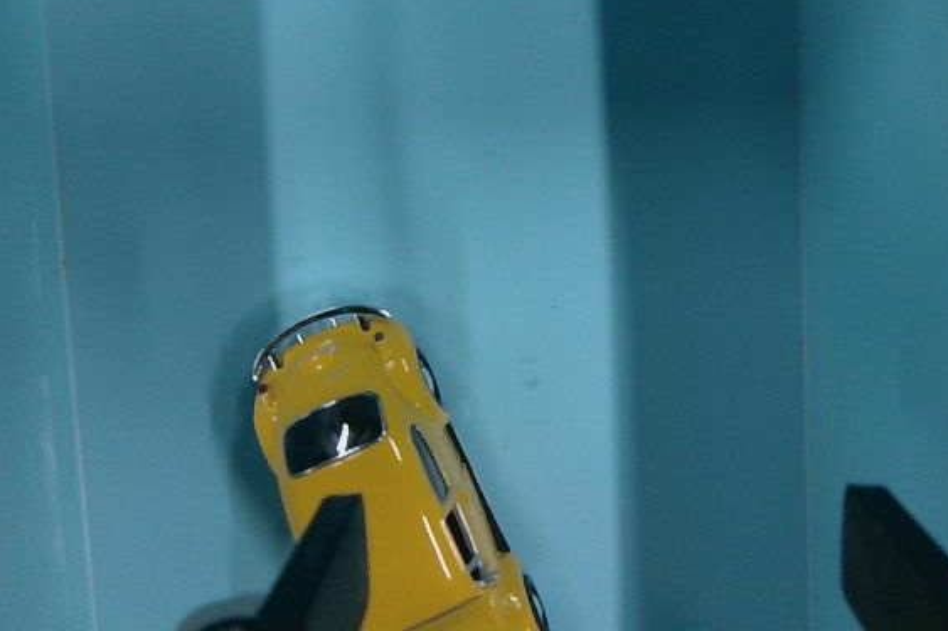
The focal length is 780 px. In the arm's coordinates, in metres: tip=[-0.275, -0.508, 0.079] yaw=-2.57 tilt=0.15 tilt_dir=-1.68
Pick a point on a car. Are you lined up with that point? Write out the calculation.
Car: pixel (352, 419)
Where the gripper would land: (559, 423)
Error right in the image: about -0.055 m
Error up in the image: about 0.013 m
Image right, in the arm's axes = (cos(yaw), sin(yaw)) = (cos(-2.57), sin(-2.57)) = (-0.841, -0.541)
Image up, in the arm's axes = (-sin(yaw), cos(yaw)) = (0.541, -0.841)
Move = error right * image right + error up * image up = -0.055 * (-0.841, -0.541) + 0.013 * (0.541, -0.841) = (0.053, 0.019) m
Goal = tip + move = (-0.275, -0.508) + (0.053, 0.019) = (-0.222, -0.489) m
Length of the move = sqrt(0.053^2 + 0.019^2) = 0.056 m
Lined up (within 0.02 m)? 0.056 >= 0.02, so no
